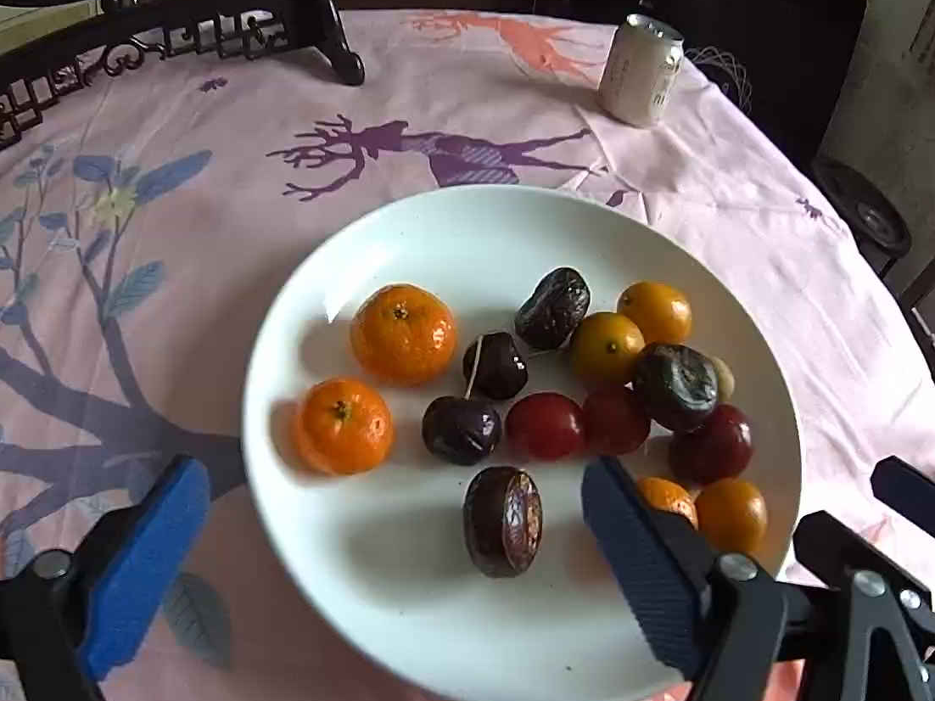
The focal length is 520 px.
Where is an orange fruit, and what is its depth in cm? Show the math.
Pixel: (404, 333)
Opposite edges: (357, 312), (451, 359)
Size in pixels = sqrt((451 - 357)**2 + (359 - 312)**2) = 105 px
Actual size ~ 4.4 cm
Distance from the camera = focal length * actual size / size in pixels = 520 * 4.4 / 105 = 21.8 cm
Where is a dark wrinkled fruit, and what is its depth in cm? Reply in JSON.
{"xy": [503, 510], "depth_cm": 15.9}
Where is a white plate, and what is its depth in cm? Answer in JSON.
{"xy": [372, 548], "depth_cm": 18.3}
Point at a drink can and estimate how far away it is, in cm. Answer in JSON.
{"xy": [645, 54], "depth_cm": 35.5}
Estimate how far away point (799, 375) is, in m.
0.246
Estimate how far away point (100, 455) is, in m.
0.207
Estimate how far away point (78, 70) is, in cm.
34.6
